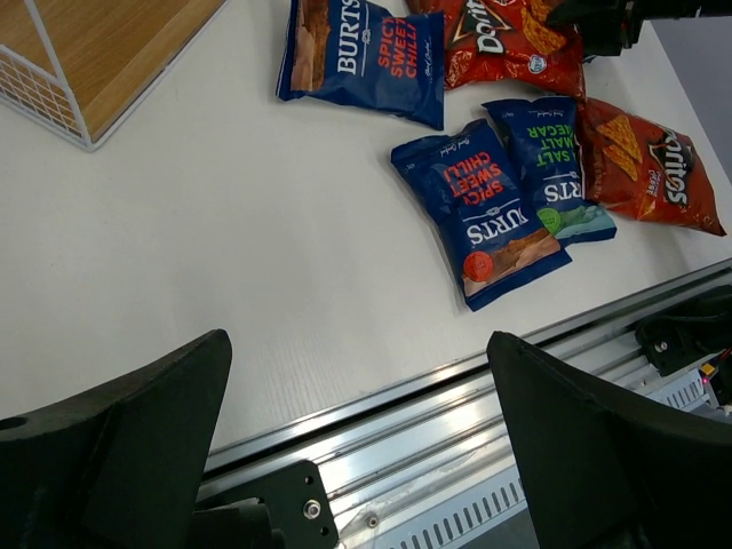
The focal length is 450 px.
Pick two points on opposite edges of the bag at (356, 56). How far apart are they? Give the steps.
True size ~ 17.3 cm
Edges: (286, 44), (443, 72)
Size in the image = sqrt((443 - 286)**2 + (72 - 44)**2) = 159 px
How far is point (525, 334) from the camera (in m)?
0.477
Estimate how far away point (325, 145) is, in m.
0.451
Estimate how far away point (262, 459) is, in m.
0.355
